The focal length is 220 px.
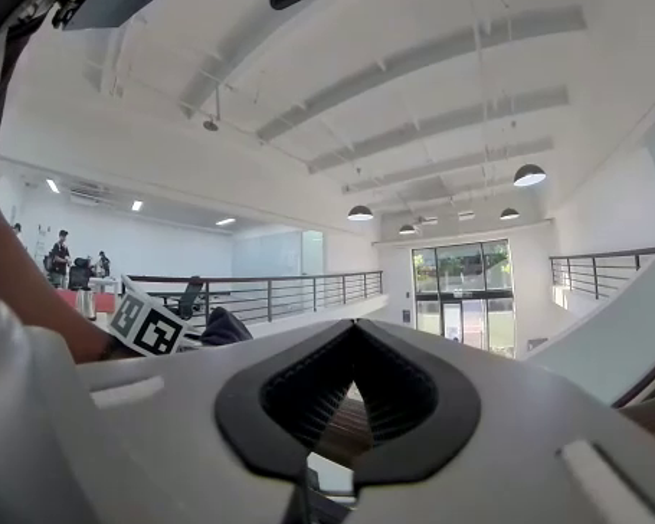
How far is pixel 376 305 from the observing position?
678.1 centimetres

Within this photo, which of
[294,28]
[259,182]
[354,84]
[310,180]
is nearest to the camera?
[294,28]

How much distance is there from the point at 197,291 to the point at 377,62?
4.116 m

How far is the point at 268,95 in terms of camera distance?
253.4 cm

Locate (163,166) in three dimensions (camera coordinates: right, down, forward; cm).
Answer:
(-235.8, -122.4, 255.7)

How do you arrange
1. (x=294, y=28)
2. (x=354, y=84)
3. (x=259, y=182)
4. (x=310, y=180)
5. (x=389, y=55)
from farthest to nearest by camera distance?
(x=310, y=180) → (x=259, y=182) → (x=354, y=84) → (x=389, y=55) → (x=294, y=28)

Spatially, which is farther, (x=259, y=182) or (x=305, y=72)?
(x=259, y=182)

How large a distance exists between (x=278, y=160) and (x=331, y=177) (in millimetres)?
1510

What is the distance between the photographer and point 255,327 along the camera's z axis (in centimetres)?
371.0

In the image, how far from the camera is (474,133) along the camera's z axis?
2899 millimetres

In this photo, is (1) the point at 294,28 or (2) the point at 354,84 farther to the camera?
(2) the point at 354,84

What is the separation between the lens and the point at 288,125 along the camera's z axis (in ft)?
10.266

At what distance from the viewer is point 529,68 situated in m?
1.379

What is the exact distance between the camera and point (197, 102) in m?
2.257

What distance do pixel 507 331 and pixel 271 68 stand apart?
8.337m

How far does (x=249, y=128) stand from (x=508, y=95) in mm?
4297

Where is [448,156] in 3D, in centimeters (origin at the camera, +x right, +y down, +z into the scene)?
(251.0, -214.9, 374.7)

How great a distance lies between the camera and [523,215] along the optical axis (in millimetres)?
4568

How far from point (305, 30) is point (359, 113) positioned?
156.1cm

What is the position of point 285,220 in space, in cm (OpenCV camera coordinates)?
(-86.5, -82.2, 441.4)

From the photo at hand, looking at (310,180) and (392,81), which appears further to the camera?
(310,180)

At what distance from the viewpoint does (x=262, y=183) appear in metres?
3.915

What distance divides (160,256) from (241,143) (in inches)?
180.09
